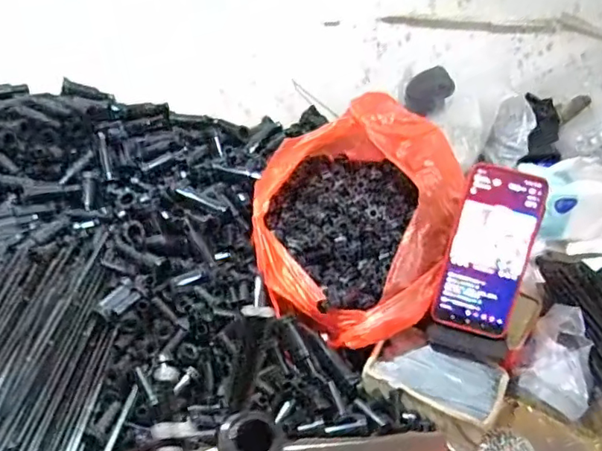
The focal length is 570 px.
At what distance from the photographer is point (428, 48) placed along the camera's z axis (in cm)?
85.7

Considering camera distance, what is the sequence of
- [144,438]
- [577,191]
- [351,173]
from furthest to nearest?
1. [577,191]
2. [351,173]
3. [144,438]

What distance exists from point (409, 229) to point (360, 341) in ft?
0.411

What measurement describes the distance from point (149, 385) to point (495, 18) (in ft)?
2.301

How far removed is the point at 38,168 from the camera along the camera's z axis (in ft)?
2.415

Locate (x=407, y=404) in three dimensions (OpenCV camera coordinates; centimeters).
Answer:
(10.2, 17.2, 53.1)

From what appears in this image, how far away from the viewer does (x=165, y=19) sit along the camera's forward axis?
2.607ft

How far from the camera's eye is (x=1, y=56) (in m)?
0.790

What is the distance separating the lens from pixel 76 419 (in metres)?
0.463

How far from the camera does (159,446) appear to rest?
1.567 feet

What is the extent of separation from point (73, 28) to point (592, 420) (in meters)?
0.790

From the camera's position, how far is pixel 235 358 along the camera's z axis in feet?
1.735

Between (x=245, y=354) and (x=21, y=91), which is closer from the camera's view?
(x=245, y=354)

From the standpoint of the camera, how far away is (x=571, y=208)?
30.23 inches

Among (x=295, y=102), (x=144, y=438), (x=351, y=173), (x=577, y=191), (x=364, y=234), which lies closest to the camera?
(x=144, y=438)

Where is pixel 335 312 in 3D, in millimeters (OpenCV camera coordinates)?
(34, 85, 540)

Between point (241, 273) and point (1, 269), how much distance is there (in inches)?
8.94

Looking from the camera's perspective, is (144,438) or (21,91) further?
(21,91)

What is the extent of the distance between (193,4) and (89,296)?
0.441m

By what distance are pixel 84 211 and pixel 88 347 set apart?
244 millimetres

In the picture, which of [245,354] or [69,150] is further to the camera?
[69,150]

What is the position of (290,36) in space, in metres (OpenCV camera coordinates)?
(-0.013, -0.266, 0.832)

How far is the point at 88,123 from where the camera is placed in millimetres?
776
